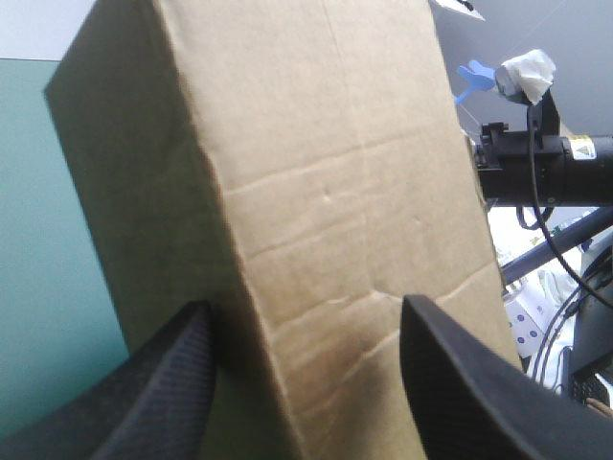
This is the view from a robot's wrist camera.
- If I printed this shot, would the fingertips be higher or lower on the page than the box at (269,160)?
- Lower
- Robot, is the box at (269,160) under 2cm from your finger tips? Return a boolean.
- False
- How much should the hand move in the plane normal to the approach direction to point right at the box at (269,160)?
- Left: 0.9cm / up: 4.2cm
